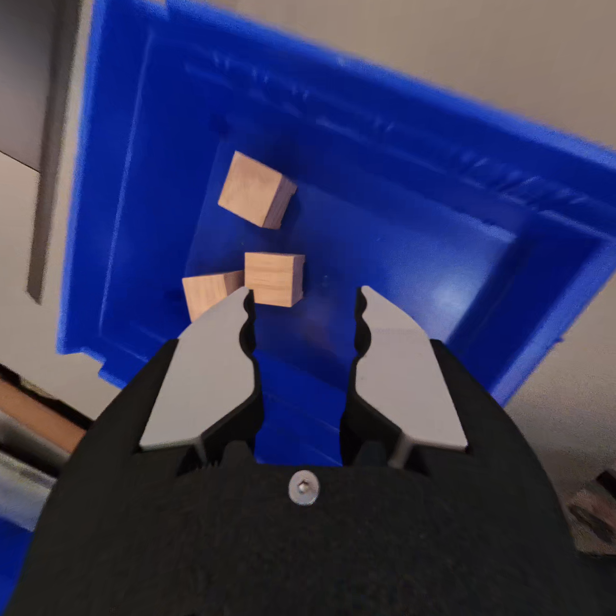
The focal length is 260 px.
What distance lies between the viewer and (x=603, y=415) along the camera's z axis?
20.9cm

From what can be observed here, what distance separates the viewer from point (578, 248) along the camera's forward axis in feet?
0.505

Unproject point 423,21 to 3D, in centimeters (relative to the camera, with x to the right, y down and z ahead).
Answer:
(7.9, -19.4, 17.5)

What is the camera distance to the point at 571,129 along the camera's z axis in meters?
0.171

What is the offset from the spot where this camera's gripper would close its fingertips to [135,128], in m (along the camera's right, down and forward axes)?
(-0.103, -0.099, 0.013)

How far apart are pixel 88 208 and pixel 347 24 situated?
0.709ft

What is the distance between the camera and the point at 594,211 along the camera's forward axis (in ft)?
0.408

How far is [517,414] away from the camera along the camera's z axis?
224 mm

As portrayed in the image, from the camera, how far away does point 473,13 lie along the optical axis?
0.169 m

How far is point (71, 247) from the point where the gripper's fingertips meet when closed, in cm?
14.6

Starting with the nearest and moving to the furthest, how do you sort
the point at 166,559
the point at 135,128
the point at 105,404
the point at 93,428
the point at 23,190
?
the point at 166,559
the point at 93,428
the point at 135,128
the point at 23,190
the point at 105,404

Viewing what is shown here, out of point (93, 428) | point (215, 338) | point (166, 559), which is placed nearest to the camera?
point (166, 559)

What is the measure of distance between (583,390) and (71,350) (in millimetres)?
391

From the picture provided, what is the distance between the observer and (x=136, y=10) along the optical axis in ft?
0.424

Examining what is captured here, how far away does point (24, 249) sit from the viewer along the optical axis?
11.71 inches

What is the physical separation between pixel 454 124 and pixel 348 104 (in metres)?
0.051

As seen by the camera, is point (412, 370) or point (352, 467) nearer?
point (352, 467)

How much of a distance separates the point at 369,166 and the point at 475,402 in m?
0.174

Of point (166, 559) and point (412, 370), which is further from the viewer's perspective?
point (412, 370)

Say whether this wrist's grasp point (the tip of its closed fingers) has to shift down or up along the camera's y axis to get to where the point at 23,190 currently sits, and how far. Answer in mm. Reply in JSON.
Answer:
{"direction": "up", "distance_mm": 117}

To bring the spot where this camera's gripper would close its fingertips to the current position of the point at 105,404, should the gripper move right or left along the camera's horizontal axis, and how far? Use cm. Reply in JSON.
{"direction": "left", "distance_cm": 25.8}

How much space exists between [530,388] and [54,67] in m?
0.511

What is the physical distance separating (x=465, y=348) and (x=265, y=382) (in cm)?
17.2

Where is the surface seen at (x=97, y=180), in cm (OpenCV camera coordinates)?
(-12.4, -7.5, 15.2)

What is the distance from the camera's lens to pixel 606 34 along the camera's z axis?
0.517ft

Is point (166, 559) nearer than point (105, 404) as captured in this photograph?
Yes

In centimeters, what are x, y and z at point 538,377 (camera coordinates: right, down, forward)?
(19.0, 5.7, 21.3)
